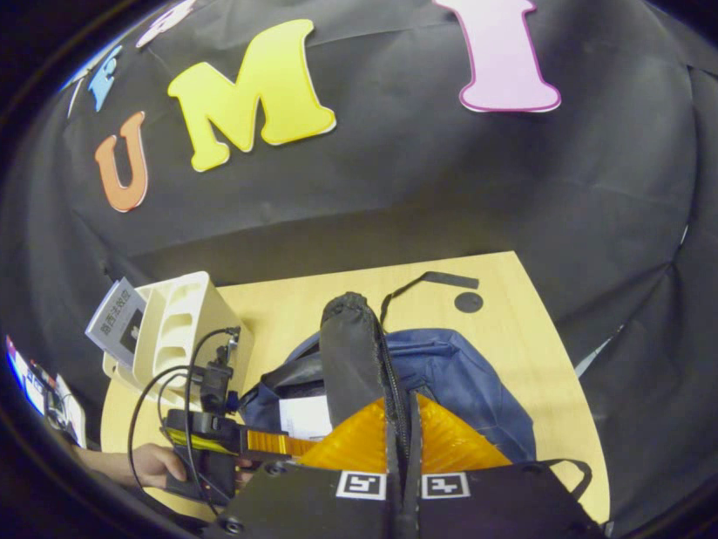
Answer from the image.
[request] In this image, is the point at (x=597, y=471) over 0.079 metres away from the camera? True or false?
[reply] True
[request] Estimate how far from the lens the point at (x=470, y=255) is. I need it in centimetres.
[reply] 62.3 centimetres
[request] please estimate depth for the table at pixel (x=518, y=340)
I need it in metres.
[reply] 0.418 metres
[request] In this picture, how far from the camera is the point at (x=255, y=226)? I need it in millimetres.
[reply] 621 millimetres
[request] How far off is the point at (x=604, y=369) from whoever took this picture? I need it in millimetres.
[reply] 561 millimetres
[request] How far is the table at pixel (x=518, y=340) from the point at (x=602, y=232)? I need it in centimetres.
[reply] 33.7 centimetres
